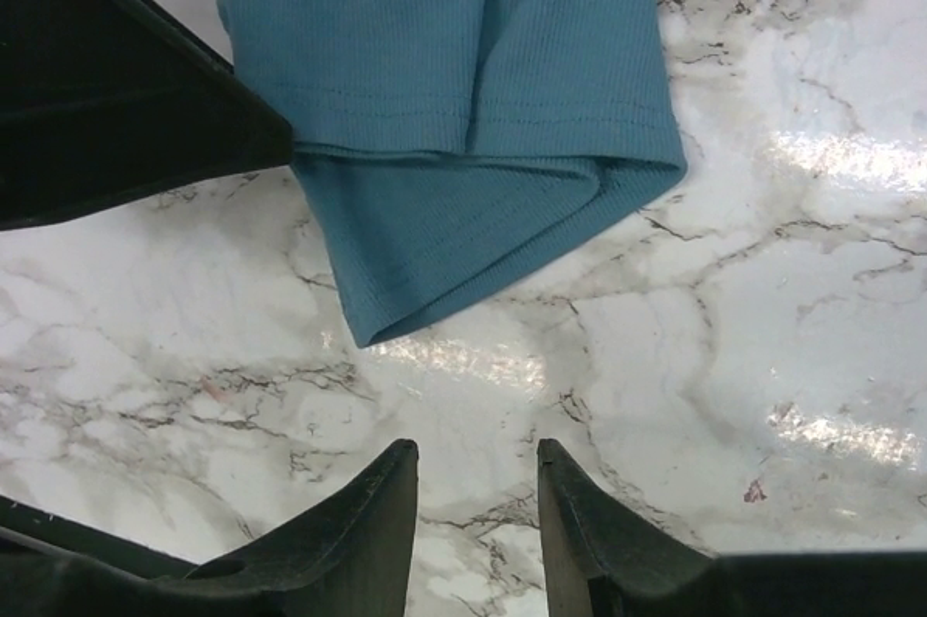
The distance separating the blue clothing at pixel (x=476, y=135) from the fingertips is 10.1 cm.
